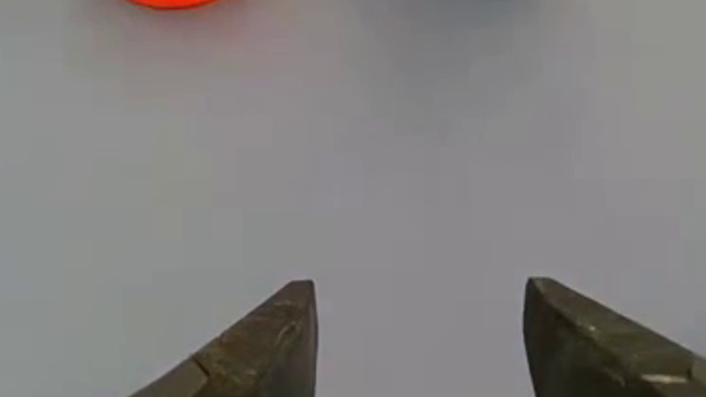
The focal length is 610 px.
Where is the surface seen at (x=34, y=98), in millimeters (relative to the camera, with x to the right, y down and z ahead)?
(-194, -61, 372)

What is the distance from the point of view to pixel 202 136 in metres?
0.359

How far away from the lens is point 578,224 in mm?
334

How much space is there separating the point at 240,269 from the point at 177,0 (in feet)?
0.662

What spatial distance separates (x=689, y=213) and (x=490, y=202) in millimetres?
114

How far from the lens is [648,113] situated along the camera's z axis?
0.381 m

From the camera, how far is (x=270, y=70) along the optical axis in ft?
1.282

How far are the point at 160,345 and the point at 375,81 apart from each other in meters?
0.204

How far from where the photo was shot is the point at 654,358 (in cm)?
7.2

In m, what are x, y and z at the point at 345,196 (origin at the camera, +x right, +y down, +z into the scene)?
(-0.004, -0.001, 0.339)

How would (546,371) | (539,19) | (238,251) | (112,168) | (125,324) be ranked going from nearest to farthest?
(546,371)
(125,324)
(238,251)
(112,168)
(539,19)

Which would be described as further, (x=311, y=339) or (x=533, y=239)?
(x=533, y=239)

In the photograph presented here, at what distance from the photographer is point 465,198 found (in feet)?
1.121

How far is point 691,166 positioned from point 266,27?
0.282m

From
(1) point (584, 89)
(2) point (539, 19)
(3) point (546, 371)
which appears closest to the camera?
(3) point (546, 371)

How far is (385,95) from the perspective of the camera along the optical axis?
381 mm

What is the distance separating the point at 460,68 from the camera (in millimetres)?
396

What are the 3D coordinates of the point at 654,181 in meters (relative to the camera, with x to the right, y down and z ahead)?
(0.175, -0.010, 0.352)

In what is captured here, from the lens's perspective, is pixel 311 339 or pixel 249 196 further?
pixel 249 196

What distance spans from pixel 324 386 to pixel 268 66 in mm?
208

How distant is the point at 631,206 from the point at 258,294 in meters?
0.213

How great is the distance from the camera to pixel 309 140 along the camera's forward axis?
360mm
